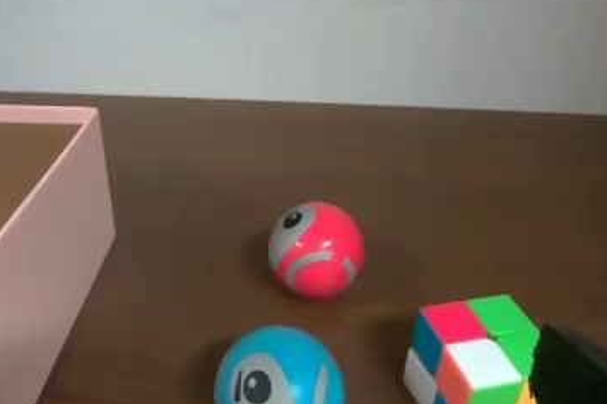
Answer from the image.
If the arm picks up objects in order from the right of the image to the left, which does it grab first, the colour cube at column 474, row 338 or the blue ball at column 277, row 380?
A) the blue ball B) the colour cube
B
To pan the camera from the colour cube at column 474, row 338 toward the blue ball, which way should it turn, right or left?
A) left B) right
A
